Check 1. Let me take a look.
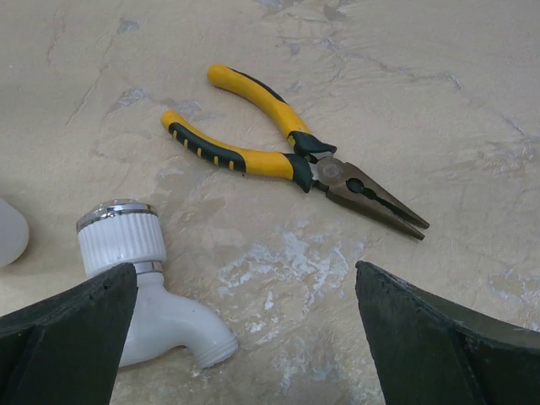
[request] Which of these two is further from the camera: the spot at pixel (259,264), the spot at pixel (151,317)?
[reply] Between the spot at pixel (151,317) and the spot at pixel (259,264), the one that lies farther from the camera is the spot at pixel (259,264).
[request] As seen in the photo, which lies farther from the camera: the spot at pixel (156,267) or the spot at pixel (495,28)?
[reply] Seen from the camera, of the spot at pixel (156,267) and the spot at pixel (495,28) the further one is the spot at pixel (495,28).
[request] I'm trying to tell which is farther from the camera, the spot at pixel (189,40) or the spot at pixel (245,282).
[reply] As for the spot at pixel (189,40) and the spot at pixel (245,282), the farther away is the spot at pixel (189,40).
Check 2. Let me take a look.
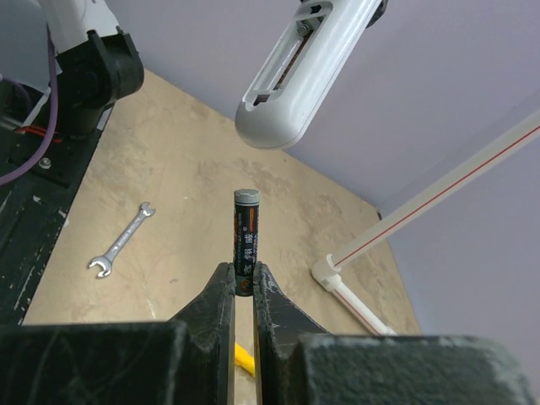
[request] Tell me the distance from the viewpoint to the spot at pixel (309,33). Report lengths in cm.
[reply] The estimated depth of the spot at pixel (309,33) from the camera is 18.9 centimetres.
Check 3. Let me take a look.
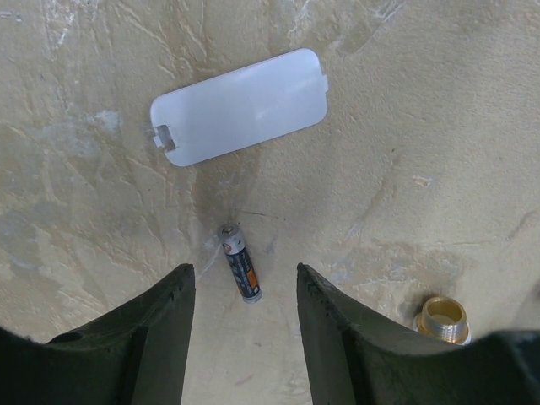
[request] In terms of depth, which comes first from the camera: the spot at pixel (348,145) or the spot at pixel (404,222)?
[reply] Measured from the camera, the closer of the spot at pixel (348,145) and the spot at pixel (404,222) is the spot at pixel (348,145).
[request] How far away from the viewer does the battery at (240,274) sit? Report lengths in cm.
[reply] Measured from the camera, the battery at (240,274) is 16.5 centimetres away.
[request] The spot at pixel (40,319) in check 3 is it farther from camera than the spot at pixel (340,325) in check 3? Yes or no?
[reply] yes
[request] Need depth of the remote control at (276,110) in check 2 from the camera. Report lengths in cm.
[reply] The camera sees the remote control at (276,110) in check 2 at a depth of 17.0 centimetres.
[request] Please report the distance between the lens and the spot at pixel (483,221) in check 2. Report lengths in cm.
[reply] The camera sees the spot at pixel (483,221) in check 2 at a depth of 80.2 centimetres.
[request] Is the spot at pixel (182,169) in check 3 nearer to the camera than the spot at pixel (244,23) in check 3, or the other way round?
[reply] The nearer to the camera, of the spot at pixel (244,23) in check 3 and the spot at pixel (182,169) in check 3, is the spot at pixel (244,23) in check 3.
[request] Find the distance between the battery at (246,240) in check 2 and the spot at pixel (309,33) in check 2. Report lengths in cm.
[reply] Taking depth into account, the battery at (246,240) in check 2 and the spot at pixel (309,33) in check 2 are 11.7 centimetres apart.
